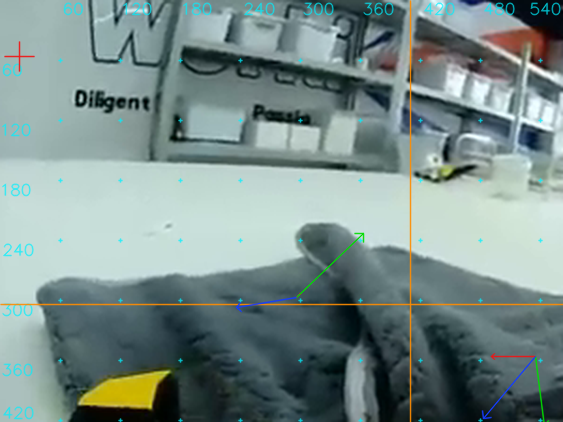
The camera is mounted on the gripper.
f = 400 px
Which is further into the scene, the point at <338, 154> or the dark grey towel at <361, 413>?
the point at <338, 154>
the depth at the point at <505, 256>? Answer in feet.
1.5 feet
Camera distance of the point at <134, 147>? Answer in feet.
8.2 feet
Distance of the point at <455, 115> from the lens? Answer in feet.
11.5 feet
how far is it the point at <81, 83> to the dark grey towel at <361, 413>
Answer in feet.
8.7 feet
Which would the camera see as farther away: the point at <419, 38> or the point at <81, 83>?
the point at <419, 38>
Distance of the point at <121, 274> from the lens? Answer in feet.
1.0 feet
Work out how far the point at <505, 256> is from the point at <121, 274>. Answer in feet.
1.5 feet
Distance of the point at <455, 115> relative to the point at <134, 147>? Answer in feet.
9.5 feet
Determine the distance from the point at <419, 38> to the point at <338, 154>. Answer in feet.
4.8 feet
